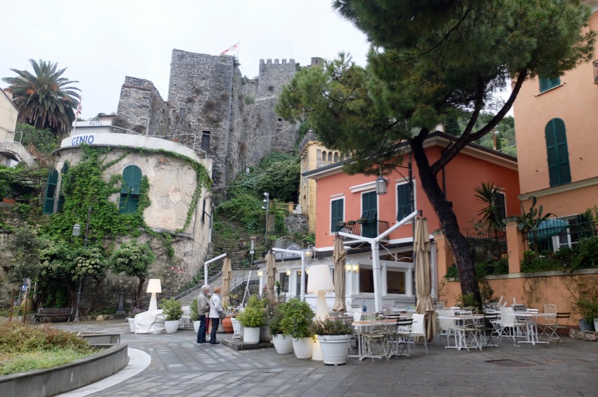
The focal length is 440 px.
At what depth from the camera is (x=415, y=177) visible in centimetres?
1549

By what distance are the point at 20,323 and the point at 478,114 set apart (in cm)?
1050

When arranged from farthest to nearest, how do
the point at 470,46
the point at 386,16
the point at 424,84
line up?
1. the point at 424,84
2. the point at 470,46
3. the point at 386,16

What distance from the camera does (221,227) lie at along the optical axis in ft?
96.6

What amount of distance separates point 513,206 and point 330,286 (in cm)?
1248

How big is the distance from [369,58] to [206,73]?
30682 millimetres

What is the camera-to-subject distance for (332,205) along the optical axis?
18438 millimetres

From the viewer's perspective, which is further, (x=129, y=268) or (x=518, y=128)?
(x=129, y=268)

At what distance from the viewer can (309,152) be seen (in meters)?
32.2

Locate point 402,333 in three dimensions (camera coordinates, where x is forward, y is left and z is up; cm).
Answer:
(755, -177, -232)

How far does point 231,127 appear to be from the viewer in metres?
36.2

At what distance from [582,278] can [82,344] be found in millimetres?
9717

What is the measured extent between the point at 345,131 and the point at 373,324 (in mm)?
5384

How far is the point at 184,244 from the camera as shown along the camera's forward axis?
21.2m

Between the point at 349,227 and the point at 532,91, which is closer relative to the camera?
the point at 532,91

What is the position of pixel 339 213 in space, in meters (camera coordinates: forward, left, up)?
(18.02, -1.66, -0.62)

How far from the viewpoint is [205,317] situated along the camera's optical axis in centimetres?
1016

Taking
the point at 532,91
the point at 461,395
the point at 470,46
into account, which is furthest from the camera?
the point at 532,91

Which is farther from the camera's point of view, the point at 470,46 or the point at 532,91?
the point at 532,91

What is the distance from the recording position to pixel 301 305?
738cm

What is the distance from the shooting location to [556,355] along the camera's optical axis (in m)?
6.94

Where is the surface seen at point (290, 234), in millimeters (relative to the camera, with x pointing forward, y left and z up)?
(30125, 554, -2434)

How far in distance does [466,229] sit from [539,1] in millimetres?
8145
